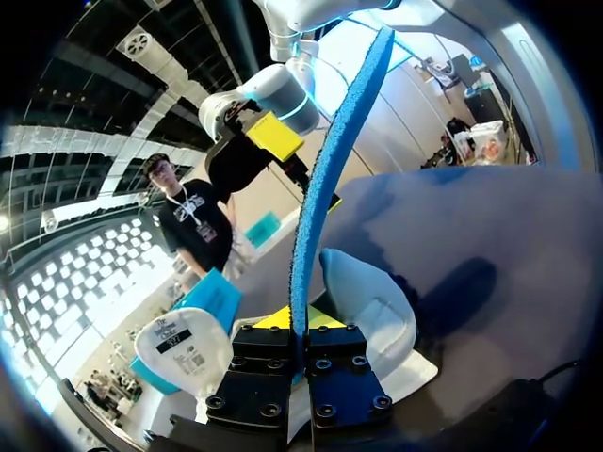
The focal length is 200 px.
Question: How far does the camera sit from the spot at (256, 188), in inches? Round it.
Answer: Approximately 86 inches

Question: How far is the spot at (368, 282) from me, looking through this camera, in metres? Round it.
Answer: Approximately 0.11 metres

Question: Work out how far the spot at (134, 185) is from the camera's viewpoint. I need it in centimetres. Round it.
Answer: Approximately 434 centimetres

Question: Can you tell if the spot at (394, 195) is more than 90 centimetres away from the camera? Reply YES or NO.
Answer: NO

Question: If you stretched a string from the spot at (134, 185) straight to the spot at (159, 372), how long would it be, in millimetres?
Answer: Approximately 6638 millimetres

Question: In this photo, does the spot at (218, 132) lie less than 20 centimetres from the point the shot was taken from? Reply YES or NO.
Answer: NO

